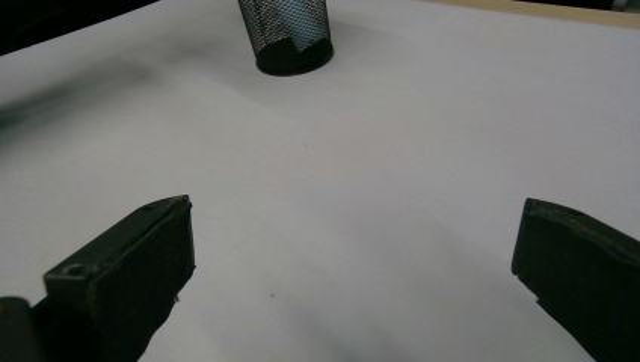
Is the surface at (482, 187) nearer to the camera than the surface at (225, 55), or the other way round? The surface at (482, 187)
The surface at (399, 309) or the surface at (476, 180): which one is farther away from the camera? The surface at (476, 180)
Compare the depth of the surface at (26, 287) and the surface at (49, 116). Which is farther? The surface at (49, 116)
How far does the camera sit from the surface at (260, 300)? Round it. About 0.16 meters
